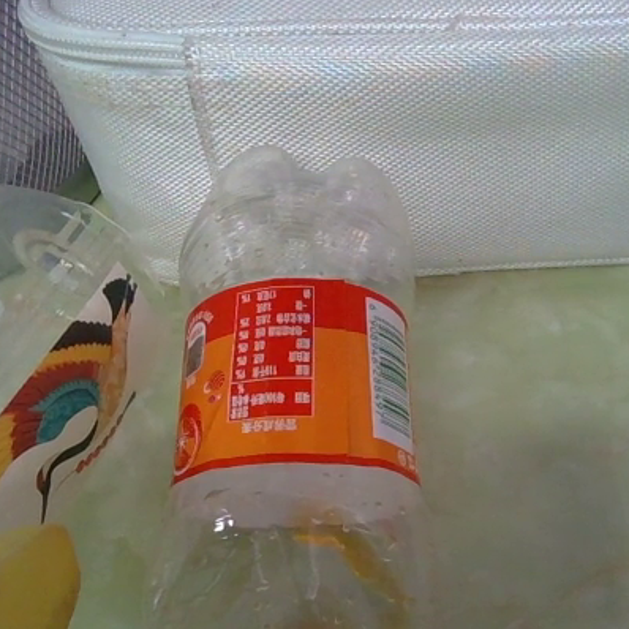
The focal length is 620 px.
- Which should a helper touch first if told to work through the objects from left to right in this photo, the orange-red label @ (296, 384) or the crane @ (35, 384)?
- the crane
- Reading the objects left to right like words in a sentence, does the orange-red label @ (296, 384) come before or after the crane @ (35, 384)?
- after
